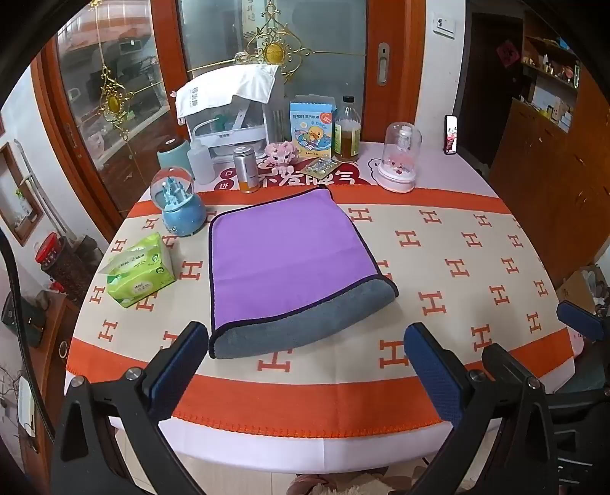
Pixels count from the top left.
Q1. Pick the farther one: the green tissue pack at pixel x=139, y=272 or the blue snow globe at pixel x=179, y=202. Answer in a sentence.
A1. The farther one is the blue snow globe.

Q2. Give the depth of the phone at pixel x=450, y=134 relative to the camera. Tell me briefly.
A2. About 669 millimetres from the camera.

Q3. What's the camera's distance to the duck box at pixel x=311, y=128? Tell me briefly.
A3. Around 602 millimetres.

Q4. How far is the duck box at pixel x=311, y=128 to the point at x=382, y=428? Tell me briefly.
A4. Around 707 millimetres, point to point.

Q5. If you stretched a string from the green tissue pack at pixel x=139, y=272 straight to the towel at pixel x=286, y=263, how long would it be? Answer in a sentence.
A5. It's about 272 millimetres.

